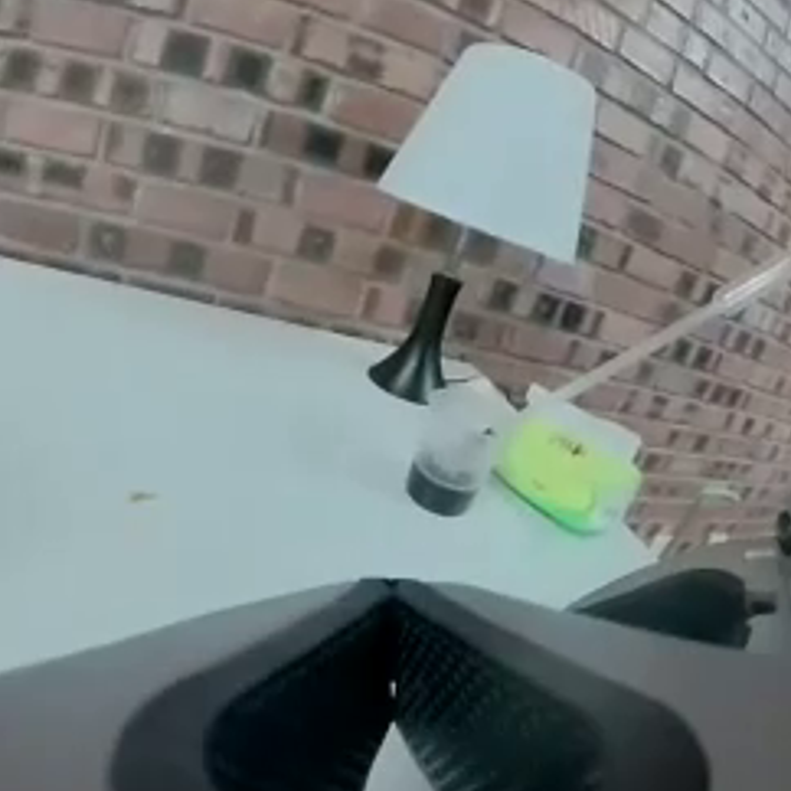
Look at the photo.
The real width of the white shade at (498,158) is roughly 16.0 centimeters.
